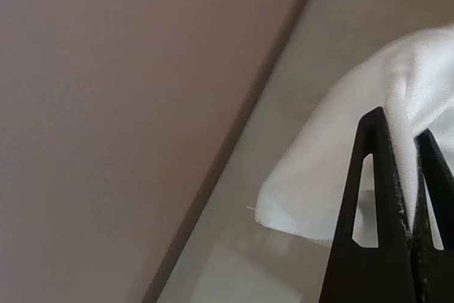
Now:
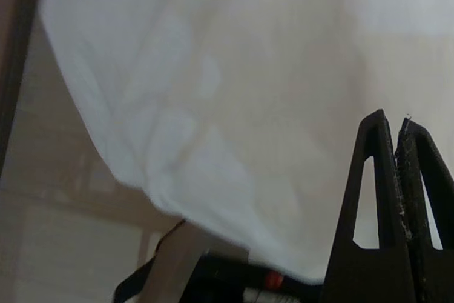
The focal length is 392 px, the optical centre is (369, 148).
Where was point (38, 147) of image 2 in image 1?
[237, 195]
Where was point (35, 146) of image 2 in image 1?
[234, 193]
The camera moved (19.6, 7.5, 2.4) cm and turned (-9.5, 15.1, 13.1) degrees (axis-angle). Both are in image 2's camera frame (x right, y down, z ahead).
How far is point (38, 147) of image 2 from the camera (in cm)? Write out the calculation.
Match in image 1: (237, 195)
Lens distortion: too large to triangulate
Estimated depth ≈ 96.4 cm
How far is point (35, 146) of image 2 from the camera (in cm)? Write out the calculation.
Match in image 1: (234, 193)
Lens distortion: too large to triangulate
Estimated depth ≈ 96.5 cm
